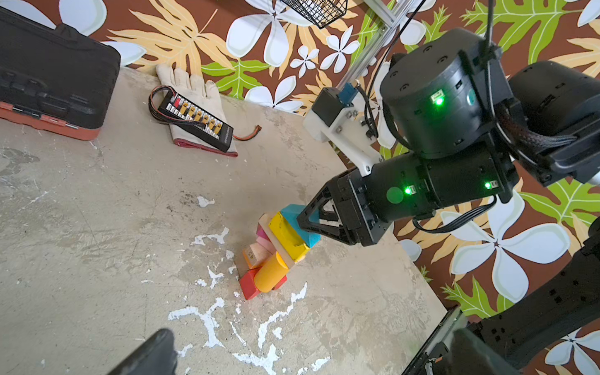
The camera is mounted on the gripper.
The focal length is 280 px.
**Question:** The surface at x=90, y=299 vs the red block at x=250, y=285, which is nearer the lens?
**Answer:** the surface at x=90, y=299

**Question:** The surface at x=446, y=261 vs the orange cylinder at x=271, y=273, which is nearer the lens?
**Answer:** the orange cylinder at x=271, y=273

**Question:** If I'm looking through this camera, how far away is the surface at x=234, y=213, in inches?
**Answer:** 19.4 in

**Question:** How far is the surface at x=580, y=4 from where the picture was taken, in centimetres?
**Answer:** 57.9 cm

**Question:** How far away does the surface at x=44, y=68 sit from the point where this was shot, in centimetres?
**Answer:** 37.9 cm

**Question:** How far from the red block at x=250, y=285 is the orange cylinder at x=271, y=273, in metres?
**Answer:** 0.046 m

